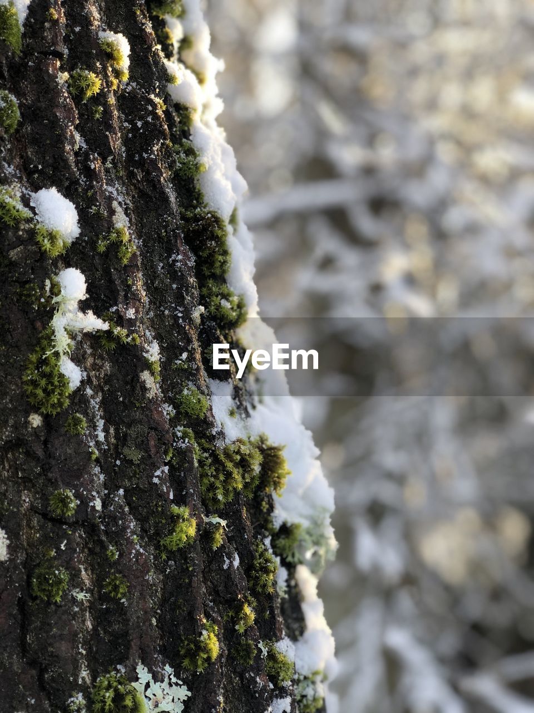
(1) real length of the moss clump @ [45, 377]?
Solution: 4.3 centimetres
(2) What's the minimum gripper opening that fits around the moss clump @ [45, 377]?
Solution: 2.2 centimetres
